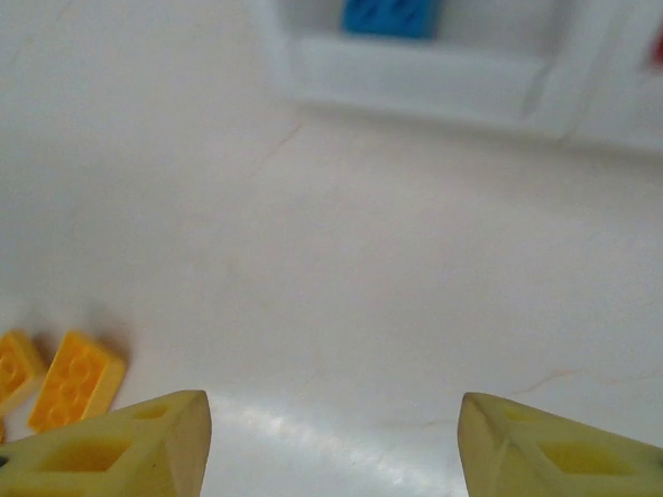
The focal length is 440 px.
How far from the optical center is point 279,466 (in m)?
0.224

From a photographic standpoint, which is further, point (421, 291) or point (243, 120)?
point (243, 120)

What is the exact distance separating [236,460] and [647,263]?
0.707 feet

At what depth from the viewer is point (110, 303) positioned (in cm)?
25.2

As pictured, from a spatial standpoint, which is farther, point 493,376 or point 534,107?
point 493,376

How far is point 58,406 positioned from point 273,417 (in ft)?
0.398

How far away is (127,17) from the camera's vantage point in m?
0.245

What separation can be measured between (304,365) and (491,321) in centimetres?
9.2

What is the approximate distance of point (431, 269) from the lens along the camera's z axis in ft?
0.663

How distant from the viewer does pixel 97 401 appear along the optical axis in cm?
23.4

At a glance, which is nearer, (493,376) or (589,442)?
(589,442)

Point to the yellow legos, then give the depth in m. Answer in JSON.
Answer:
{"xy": [75, 379], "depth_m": 0.234}

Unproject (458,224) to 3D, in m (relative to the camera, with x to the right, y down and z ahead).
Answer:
(0.057, -0.010, 0.198)

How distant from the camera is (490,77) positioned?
0.502 ft

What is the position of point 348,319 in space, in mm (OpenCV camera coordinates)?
(8, 34, 213)

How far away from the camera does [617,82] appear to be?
13.6 centimetres

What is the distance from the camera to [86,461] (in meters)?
0.072

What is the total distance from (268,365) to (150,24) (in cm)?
19.5
